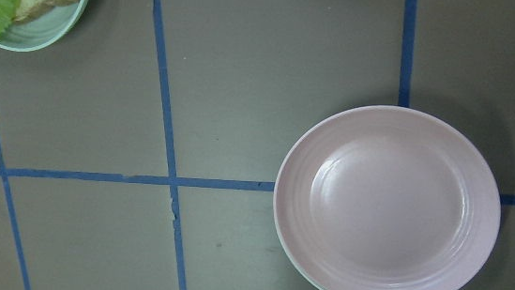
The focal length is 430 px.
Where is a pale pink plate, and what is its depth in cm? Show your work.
Position in the image: (387, 208)
Edges: (274, 208), (499, 208)
Apparent size = 499 - 274 = 225 px
Actual size: about 20.1 cm
Depth = focal length * actual size / apparent size = 430 * 20.1 / 225 = 38.4 cm
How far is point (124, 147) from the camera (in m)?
0.496
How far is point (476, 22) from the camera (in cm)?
36.3
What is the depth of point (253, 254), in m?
0.489
